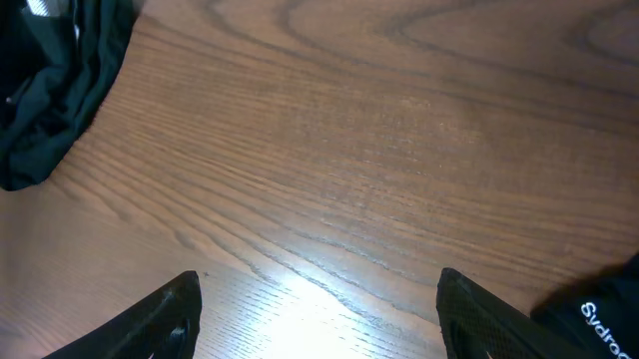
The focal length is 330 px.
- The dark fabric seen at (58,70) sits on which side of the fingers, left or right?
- Left
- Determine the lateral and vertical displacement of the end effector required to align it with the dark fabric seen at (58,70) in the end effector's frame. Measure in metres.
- 0.298 m left, 0.031 m up
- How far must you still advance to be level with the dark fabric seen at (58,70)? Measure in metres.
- ~0.311 m
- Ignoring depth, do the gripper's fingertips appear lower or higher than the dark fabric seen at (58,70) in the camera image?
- Lower
